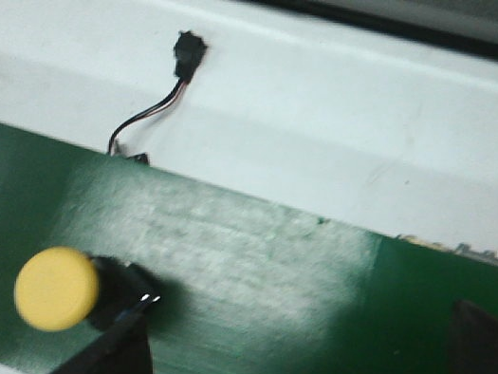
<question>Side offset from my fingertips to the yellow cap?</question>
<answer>Left: 10.9 cm</answer>
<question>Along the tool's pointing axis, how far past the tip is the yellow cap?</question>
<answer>8.7 cm</answer>
